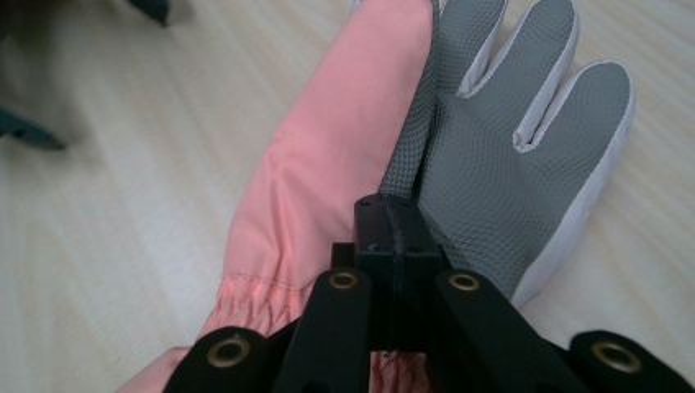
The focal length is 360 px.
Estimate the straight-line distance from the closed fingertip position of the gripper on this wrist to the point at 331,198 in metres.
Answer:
0.015

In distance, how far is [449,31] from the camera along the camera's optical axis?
159mm

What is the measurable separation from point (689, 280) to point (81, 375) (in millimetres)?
220

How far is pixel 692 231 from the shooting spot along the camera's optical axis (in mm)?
130

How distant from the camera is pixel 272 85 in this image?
0.167 meters

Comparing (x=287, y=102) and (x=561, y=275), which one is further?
(x=287, y=102)

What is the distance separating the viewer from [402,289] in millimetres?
78

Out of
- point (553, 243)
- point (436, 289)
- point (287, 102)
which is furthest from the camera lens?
point (287, 102)

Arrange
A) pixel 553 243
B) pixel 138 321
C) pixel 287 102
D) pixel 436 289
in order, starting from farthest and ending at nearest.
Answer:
pixel 287 102, pixel 138 321, pixel 553 243, pixel 436 289

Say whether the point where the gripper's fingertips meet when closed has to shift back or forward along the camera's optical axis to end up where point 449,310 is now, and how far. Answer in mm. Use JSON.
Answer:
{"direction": "back", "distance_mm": 48}

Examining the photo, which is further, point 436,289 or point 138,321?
point 138,321

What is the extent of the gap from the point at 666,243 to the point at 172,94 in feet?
0.707

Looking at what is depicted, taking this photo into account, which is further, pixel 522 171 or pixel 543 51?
pixel 543 51

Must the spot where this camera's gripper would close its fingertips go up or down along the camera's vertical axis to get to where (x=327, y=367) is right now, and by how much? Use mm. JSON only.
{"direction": "down", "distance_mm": 18}

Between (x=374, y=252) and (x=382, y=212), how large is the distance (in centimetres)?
2.2

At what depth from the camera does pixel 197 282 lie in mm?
138

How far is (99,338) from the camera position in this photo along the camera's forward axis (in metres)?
0.133

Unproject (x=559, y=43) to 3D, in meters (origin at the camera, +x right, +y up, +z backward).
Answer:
(0.089, 0.064, -0.147)

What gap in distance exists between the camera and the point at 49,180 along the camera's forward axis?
0.161 metres

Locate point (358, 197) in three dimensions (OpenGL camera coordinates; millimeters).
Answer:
(4, 0, -116)

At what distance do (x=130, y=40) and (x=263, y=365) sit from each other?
20.0 centimetres

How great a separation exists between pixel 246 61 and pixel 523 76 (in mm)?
126

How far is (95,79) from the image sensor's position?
18.0cm

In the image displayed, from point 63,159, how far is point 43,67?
2.44 inches

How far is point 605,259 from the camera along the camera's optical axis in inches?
5.07

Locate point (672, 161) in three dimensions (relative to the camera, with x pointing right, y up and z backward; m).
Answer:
(0.128, 0.014, -0.139)

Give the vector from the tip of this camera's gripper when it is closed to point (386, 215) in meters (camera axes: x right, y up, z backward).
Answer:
(0.002, 0.001, 0.017)
